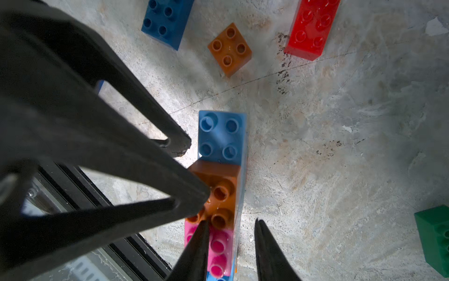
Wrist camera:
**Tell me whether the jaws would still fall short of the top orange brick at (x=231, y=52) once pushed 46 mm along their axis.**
yes

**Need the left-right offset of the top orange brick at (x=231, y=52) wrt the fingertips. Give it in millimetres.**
right: 3

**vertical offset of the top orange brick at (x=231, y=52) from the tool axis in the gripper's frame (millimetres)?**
up: 90

